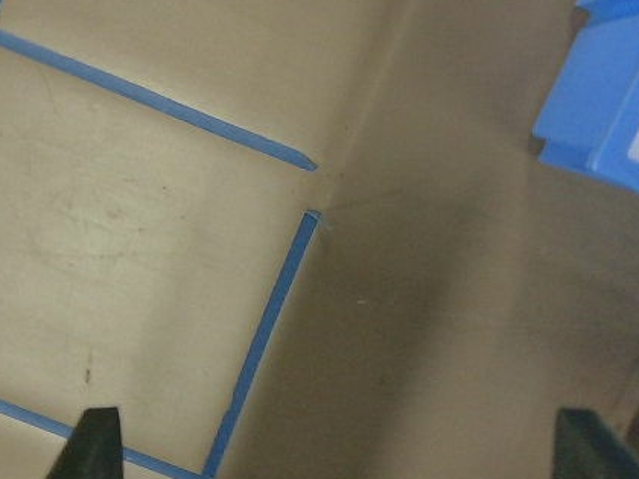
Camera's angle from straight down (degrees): 12
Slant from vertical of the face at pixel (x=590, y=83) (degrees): 1
